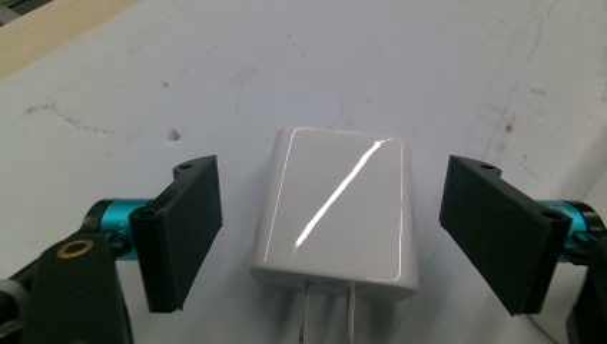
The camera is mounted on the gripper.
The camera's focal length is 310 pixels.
Is it the case that pixel (x=294, y=265) is closer to the camera than pixel (x=191, y=48)? Yep
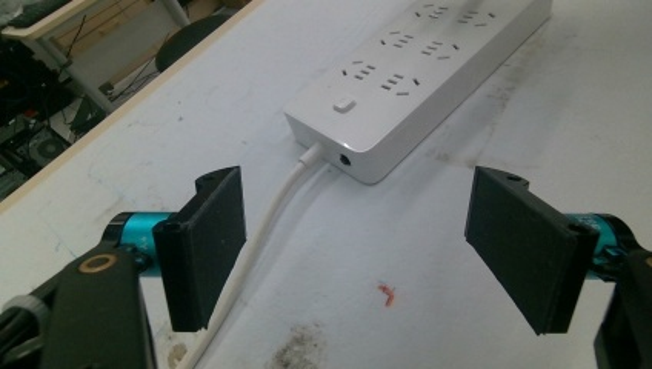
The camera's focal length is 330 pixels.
Is it the case that pixel (x=568, y=283) is closer to the camera than pixel (x=535, y=352)? Yep
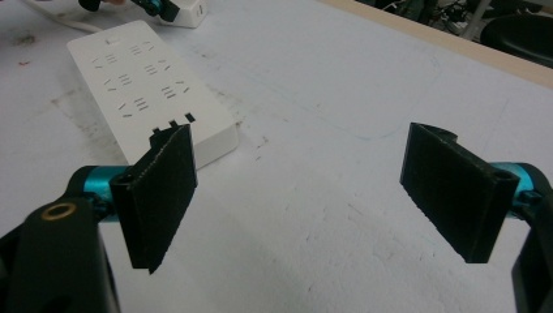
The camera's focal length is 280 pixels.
Is it the case that pixel (x=342, y=80) is closer to the camera than pixel (x=261, y=183)? Nope
